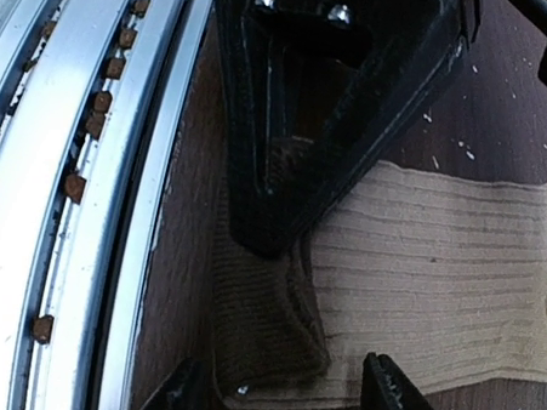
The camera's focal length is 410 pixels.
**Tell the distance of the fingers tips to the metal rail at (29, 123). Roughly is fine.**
4 inches

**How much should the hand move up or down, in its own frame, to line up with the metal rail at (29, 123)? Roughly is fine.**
up by 2 inches

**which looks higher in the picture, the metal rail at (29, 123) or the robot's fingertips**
the metal rail at (29, 123)

